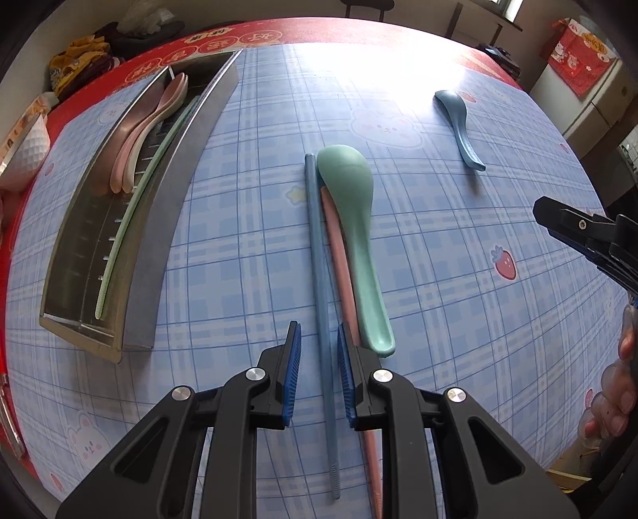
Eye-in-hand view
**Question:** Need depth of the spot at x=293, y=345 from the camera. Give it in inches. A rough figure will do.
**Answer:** 4 inches

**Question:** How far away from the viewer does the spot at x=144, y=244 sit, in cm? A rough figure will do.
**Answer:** 10 centimetres

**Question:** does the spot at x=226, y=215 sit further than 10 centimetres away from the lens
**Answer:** yes

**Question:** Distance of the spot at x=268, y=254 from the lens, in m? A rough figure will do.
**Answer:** 0.14 metres

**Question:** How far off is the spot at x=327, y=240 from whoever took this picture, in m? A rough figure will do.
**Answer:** 0.15 metres

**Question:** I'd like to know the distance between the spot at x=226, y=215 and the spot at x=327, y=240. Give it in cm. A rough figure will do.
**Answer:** 7 centimetres

